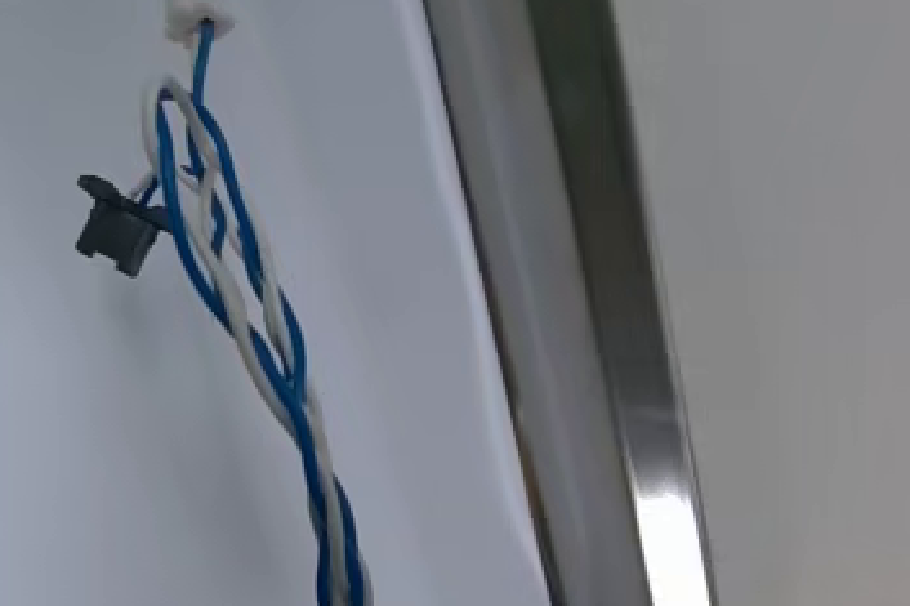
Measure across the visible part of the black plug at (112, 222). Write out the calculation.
Actual span ~ 1.1 cm
Edge pixels: (96, 254), (125, 197)
Span in the image = sqrt((125 - 96)**2 + (254 - 197)**2) = 64 px
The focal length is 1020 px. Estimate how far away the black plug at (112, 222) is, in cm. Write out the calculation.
Distance from the camera = focal length * actual span / span in the image = 1020 * 1.1 / 64 = 17.5 cm
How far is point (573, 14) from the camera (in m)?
0.145
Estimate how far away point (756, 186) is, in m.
0.187
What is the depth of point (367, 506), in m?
0.192
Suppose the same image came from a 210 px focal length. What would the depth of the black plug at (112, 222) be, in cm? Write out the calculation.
Distance from the camera = focal length * actual span / span in the image = 210 * 1.1 / 64 = 3.6 cm
